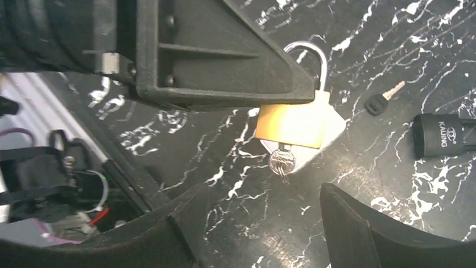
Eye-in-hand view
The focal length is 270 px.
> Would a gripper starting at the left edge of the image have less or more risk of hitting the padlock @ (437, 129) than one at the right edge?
Less
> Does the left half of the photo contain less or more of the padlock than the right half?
Less
